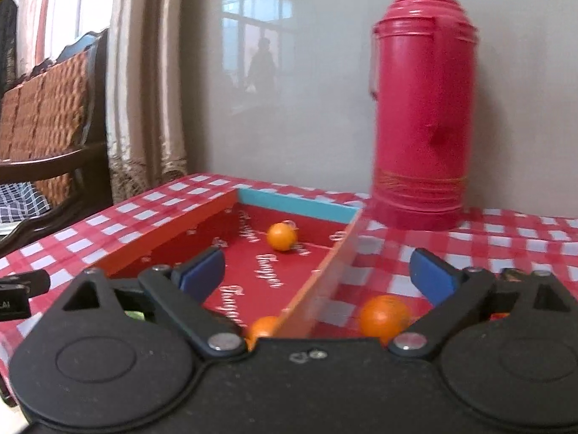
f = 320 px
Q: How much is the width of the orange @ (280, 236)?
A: 3.4 cm.
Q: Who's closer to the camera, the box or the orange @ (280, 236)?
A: The box.
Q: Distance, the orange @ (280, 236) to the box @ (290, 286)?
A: 6.8 cm.
